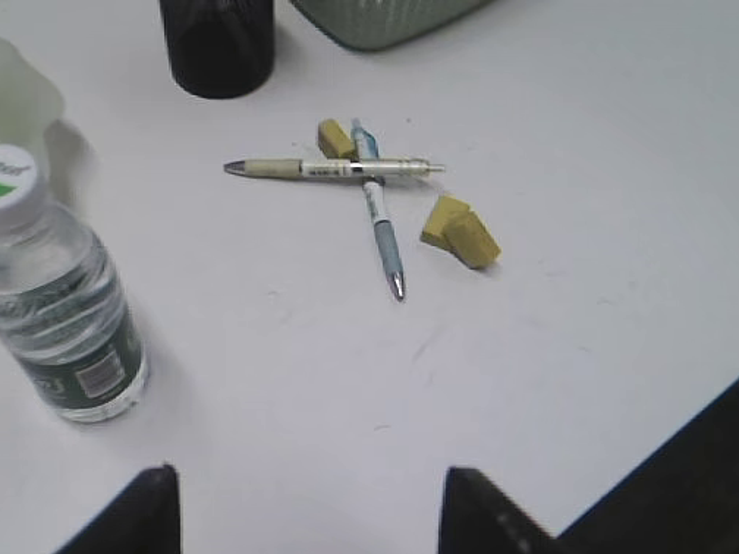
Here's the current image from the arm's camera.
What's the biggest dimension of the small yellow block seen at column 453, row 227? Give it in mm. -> 49 mm.
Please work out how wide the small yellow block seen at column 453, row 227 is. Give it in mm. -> 29 mm.
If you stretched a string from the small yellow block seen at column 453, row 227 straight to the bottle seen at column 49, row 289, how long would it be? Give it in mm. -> 242 mm.
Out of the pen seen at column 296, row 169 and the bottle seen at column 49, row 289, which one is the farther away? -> The pen.
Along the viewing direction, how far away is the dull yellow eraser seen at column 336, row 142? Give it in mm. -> 470 mm.
